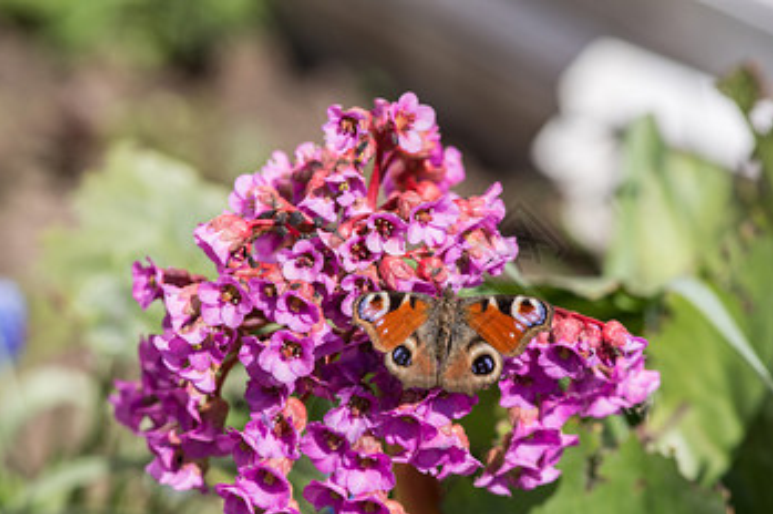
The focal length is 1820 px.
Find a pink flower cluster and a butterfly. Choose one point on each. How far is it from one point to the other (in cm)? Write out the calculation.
Pink flower cluster: pixel (331, 360), depth ≈ 46.8 cm
Butterfly: pixel (450, 335), depth ≈ 45.2 cm
Gap in the image plane ≈ 3.1 cm
Depth gap = 46.8 − 45.2 = 1.6 cm
Total distance = √(gap in the image plane² + depth gap²) = √(3.1² + 1.6²) = 3.5 cm
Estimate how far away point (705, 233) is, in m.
0.728
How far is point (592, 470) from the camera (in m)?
0.516
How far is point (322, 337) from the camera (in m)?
0.452
